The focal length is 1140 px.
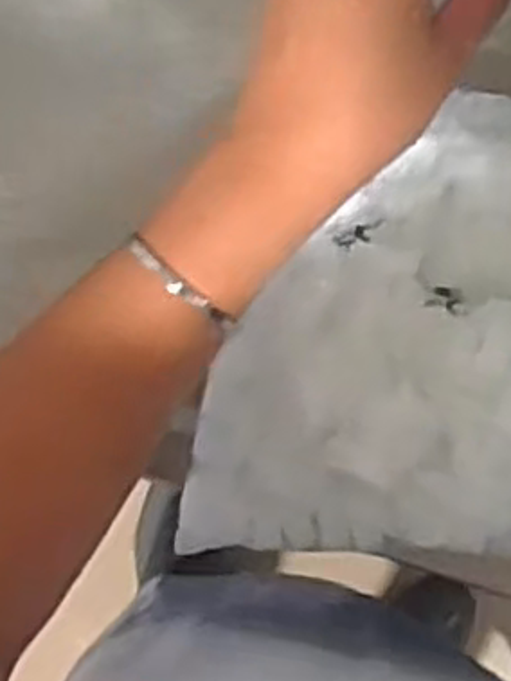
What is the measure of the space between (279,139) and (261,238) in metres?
0.034

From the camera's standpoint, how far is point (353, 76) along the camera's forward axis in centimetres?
39.5

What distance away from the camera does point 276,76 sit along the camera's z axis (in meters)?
0.402

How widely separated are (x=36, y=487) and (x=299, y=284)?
0.432 ft

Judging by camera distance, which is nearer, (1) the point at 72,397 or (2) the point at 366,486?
(1) the point at 72,397

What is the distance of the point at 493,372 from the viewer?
43.5 cm

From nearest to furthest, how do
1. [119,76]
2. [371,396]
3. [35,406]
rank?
[35,406] → [371,396] → [119,76]

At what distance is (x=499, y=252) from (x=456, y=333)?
4.9 cm

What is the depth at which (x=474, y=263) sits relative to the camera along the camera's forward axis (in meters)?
0.476

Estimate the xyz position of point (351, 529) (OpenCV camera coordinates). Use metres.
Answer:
(0.040, 0.079, 0.472)

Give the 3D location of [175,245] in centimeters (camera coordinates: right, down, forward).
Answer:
(-2.8, -3.2, 39.6)

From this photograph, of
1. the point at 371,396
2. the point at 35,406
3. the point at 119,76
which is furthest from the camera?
the point at 119,76

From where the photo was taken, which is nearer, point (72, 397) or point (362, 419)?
point (72, 397)

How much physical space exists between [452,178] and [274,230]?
108 mm

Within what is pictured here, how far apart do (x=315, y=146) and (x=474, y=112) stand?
0.345 ft

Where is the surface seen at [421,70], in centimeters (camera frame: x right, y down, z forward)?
(5.7, -9.2, 40.1)

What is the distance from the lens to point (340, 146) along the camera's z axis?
39.7 centimetres

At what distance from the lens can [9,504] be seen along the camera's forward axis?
1.291 ft

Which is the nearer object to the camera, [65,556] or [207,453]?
[65,556]

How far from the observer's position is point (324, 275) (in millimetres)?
451

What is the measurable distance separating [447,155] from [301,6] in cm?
10.7

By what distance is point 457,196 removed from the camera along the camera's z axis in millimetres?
473

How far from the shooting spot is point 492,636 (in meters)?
1.342
